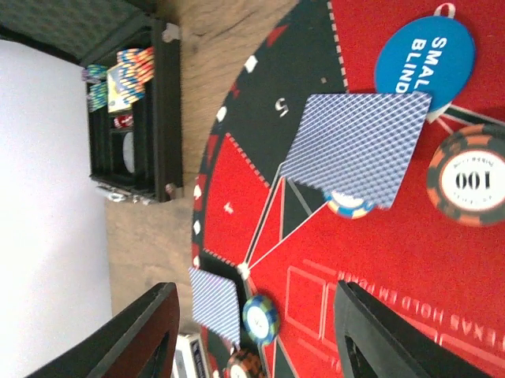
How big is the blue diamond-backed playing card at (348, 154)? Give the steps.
Real size ≈ 6.0 cm
Opposite edges: (337, 190), (369, 94)
Size in the image = √((369 - 337)² + (190 - 94)²) = 101 px
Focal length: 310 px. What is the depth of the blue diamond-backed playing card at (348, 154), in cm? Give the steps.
Depth = focal length × real size / size in the image = 310 × 6.0 / 101 = 18.4 cm
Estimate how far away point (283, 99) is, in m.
0.238
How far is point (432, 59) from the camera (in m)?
0.155
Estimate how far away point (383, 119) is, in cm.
17.5
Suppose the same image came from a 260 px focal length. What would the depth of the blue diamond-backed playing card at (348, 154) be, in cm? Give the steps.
Depth = focal length × real size / size in the image = 260 × 6.0 / 101 = 15.4 cm
